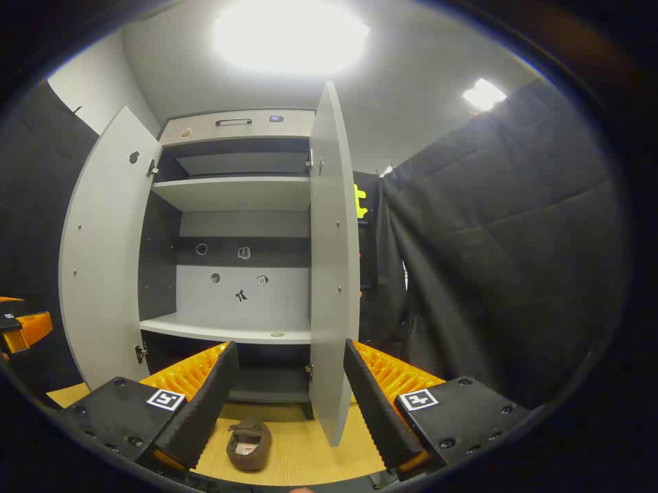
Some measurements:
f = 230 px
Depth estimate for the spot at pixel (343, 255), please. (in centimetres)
27.6
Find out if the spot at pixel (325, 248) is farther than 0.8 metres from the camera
no
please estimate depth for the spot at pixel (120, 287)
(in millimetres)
324
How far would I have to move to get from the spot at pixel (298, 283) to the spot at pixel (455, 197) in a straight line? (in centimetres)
81.9
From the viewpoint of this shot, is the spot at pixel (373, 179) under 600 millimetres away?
no
